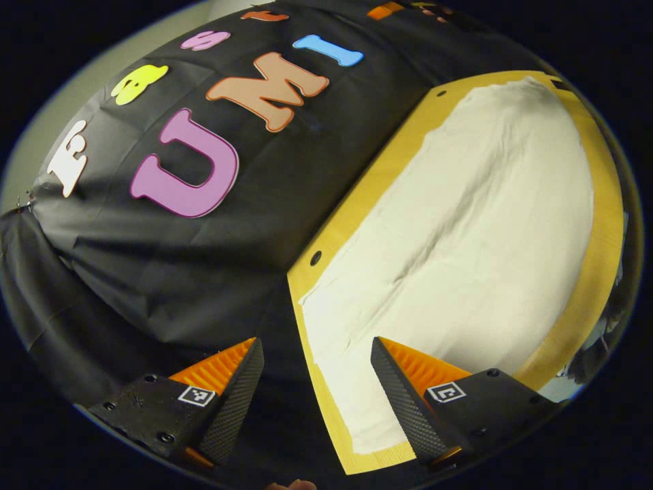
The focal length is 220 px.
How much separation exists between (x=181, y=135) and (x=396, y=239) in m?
0.61

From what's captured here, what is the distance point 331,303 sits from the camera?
457 millimetres

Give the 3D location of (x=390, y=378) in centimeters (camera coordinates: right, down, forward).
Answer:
(3.6, 8.2, 9.5)

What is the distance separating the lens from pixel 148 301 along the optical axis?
466 millimetres

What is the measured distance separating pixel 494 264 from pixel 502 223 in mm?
69

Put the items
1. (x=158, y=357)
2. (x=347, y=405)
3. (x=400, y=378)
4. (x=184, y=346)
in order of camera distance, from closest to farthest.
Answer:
(x=400, y=378) < (x=347, y=405) < (x=158, y=357) < (x=184, y=346)

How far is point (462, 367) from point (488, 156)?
373 mm

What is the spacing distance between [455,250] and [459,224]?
0.170ft

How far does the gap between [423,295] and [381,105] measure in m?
0.72

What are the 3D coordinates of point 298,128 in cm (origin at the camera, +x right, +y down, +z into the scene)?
(-7.7, -38.1, 54.3)

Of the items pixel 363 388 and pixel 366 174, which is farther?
pixel 366 174

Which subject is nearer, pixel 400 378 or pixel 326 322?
pixel 400 378

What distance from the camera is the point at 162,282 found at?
0.49m

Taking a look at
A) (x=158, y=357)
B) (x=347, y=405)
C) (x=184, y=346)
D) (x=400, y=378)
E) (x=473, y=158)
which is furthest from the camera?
(x=184, y=346)

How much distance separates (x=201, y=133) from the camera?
439 millimetres

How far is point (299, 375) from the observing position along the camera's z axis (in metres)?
0.63

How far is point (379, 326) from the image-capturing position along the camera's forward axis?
30.7 cm

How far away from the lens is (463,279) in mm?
231

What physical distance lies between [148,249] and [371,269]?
23.24 inches

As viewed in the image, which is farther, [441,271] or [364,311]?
[364,311]

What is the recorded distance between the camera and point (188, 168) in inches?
18.11

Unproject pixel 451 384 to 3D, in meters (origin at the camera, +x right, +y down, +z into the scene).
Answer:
(0.056, 0.068, 0.064)

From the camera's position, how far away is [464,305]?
8.33 inches
